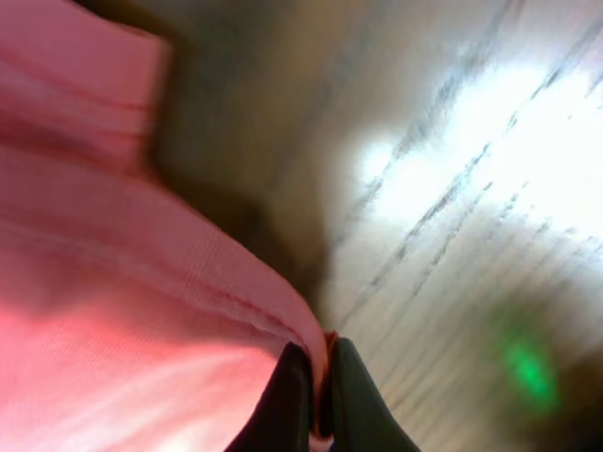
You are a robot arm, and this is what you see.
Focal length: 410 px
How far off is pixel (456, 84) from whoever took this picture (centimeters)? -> 7.8 cm.
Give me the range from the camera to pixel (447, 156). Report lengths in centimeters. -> 8.6 cm.
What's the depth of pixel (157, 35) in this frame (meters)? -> 0.075 m.
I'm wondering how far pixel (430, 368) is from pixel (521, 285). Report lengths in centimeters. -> 4.1 cm.
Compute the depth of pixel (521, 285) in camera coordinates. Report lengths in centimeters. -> 10.7 cm.
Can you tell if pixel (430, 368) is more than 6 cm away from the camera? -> Yep.
